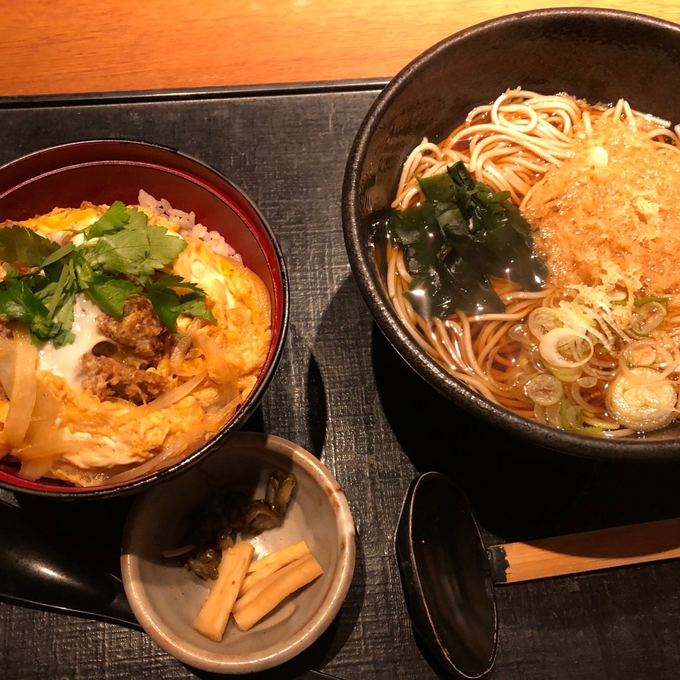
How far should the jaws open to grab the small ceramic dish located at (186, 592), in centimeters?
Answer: 9.3 centimeters
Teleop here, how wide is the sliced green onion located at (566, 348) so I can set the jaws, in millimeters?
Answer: 22 millimeters
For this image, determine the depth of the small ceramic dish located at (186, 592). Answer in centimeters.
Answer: 31.9 centimeters
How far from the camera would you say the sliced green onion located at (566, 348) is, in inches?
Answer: 12.7 inches
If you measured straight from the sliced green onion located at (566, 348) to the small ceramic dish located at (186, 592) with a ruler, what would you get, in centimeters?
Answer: 17.9 centimeters
